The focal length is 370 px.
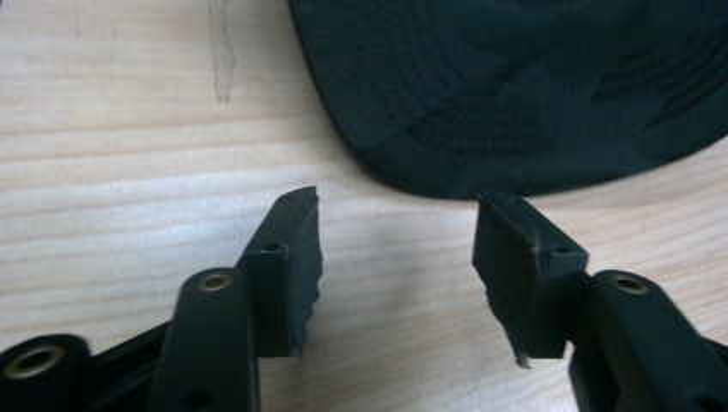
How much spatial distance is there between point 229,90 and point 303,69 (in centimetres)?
3.2

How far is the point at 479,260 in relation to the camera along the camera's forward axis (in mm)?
97

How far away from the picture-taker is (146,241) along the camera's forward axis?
11.7 centimetres

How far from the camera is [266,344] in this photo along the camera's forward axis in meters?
0.076

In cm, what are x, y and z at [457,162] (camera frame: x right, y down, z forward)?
(3.5, -1.7, 14.0)

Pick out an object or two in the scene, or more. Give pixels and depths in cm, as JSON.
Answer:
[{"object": "brim", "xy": [531, 84], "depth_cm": 13.3}]

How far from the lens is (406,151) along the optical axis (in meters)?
0.136

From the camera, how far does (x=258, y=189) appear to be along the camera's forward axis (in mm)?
131

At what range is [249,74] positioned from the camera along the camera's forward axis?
0.496ft

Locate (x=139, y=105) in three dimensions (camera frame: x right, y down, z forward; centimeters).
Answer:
(-8.3, -3.7, 13.7)

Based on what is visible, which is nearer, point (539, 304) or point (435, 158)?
point (539, 304)

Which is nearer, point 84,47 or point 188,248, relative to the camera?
point 188,248

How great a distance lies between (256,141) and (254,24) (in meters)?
0.061

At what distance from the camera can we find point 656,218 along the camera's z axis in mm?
157

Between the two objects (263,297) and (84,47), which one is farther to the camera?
(84,47)

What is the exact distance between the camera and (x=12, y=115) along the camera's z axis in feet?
0.416

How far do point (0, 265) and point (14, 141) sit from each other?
4.3cm

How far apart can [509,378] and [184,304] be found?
0.338ft
